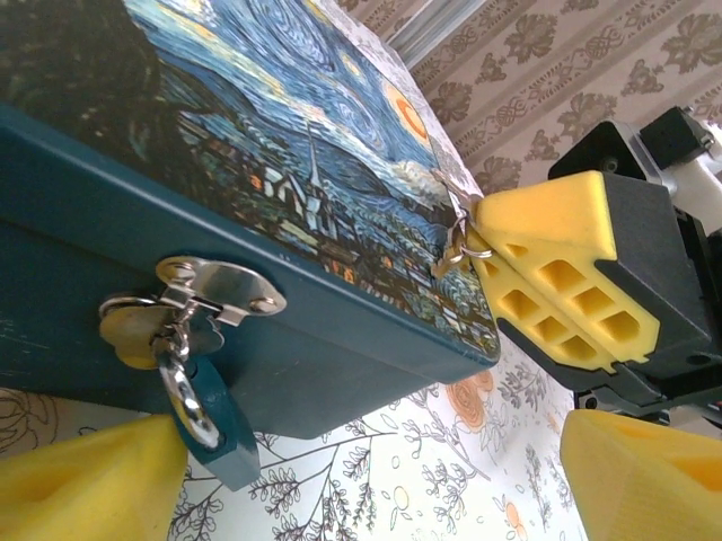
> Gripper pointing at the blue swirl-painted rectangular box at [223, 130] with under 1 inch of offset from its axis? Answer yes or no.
No
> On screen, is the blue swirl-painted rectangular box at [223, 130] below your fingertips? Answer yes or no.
No
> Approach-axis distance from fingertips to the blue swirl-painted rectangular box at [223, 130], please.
Approximately 0.8 centimetres
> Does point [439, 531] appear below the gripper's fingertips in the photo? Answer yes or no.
Yes
